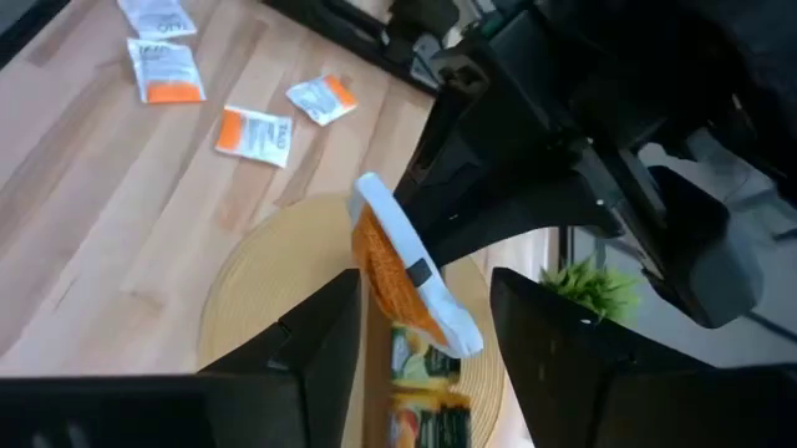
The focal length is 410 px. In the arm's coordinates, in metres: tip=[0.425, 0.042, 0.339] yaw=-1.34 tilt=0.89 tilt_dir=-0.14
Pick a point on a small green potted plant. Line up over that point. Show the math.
Small green potted plant: pixel (595, 286)
Spot straight below the gripper: (415, 299)
Error right in the image ≈ 0.344 m
Error up in the image ≈ 0.101 m
Image right, in the arm's axes = (cos(yaw), sin(yaw)) = (cos(-1.34), sin(-1.34)) = (0.229, -0.973)
Image up, in the arm's axes = (-sin(yaw), cos(yaw)) = (0.973, 0.229)
Move = error right × image right + error up × image up = 0.344 × (0.229, -0.973) + 0.101 × (0.973, 0.229) = (0.177, -0.312) m
Goal = tip + move = (0.425, 0.042) + (0.177, -0.312) = (0.602, -0.270) m
Length of the move = √(0.177² + (-0.312)²) = 0.359 m
Lined up already (within 0.02 m)? 0.359 ≥ 0.02, so no
